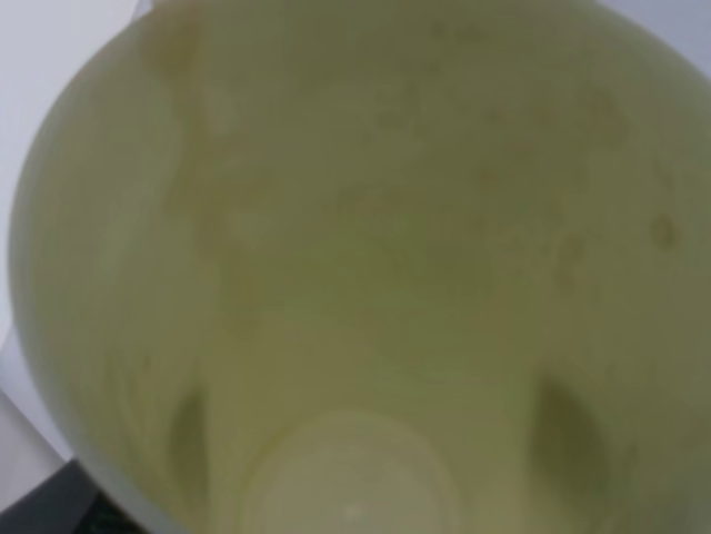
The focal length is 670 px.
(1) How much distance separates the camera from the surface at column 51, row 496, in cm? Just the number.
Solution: 8.5
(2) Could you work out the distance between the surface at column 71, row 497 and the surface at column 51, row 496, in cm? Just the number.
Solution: 0.4
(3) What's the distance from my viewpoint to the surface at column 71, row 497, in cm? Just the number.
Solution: 8.9
